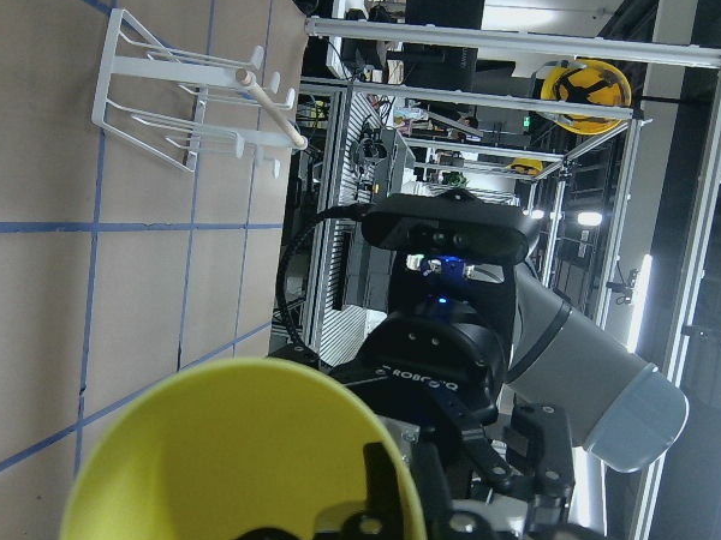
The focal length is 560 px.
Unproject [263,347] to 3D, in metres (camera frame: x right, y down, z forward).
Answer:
(-0.234, 0.188, 1.347)

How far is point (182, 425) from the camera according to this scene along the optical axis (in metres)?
0.165

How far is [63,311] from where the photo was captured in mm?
613

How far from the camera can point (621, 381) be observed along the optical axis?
1.204 feet

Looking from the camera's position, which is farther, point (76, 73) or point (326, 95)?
point (326, 95)

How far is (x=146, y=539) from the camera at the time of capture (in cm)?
16.2

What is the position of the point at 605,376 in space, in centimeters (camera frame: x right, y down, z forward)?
(16.1, 7.0, 36.8)

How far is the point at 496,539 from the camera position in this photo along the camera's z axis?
0.356ft

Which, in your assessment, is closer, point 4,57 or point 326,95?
point 4,57

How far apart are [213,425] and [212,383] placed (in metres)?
0.022

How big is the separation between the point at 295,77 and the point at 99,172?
28.68 inches

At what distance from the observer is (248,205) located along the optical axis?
110.6 cm

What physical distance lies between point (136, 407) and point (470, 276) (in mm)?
179

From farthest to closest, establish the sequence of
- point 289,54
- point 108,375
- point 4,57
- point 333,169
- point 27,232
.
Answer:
point 333,169, point 289,54, point 108,375, point 27,232, point 4,57

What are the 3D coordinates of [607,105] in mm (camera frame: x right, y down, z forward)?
(851, -570, 1934)

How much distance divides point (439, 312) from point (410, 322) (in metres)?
0.017

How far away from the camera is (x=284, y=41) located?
1169 mm

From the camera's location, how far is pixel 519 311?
0.365 metres

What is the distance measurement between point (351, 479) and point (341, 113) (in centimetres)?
187.3

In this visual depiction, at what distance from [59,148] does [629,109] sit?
5.912 feet

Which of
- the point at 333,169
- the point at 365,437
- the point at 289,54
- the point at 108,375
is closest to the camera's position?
the point at 365,437

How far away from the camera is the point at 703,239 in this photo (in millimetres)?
1233

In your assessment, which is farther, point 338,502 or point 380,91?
point 380,91
